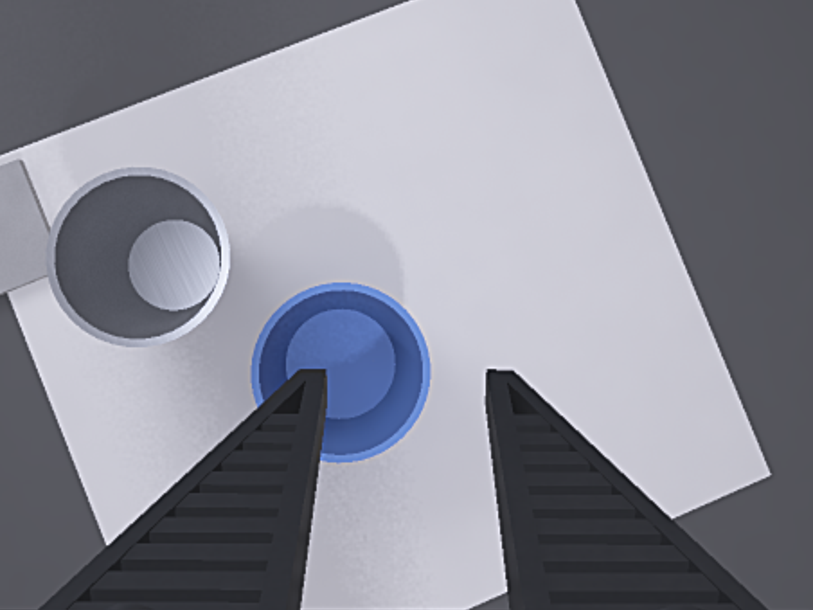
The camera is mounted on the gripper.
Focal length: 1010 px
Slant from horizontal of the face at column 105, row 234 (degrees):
83 deg
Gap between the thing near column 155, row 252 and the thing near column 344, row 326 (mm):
21 mm
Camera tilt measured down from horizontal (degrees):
86 deg
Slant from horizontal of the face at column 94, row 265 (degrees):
83 deg
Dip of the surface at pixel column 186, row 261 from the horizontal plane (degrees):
0 deg
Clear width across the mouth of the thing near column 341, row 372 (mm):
65 mm
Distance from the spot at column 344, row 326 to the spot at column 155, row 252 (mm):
90 mm
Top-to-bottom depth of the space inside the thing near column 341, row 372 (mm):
55 mm
